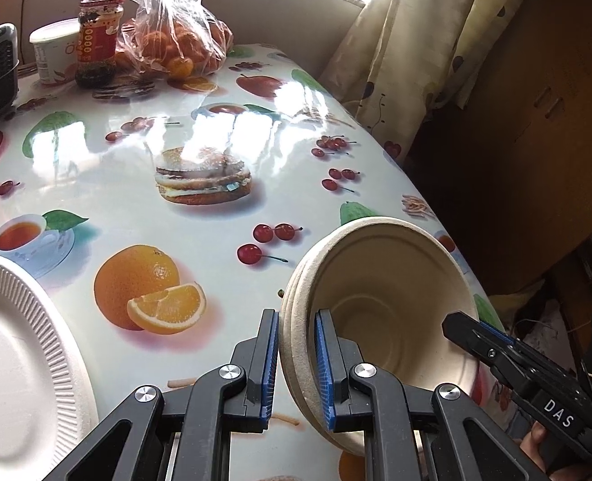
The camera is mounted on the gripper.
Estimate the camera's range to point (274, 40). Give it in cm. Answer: 56.5 centimeters
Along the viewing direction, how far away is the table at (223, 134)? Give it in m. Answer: 0.291 meters
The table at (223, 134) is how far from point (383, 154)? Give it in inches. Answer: 9.3 inches
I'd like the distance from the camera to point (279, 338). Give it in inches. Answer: 4.3 inches
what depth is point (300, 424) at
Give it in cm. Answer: 15.5 centimeters
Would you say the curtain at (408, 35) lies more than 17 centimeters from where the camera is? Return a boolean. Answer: true
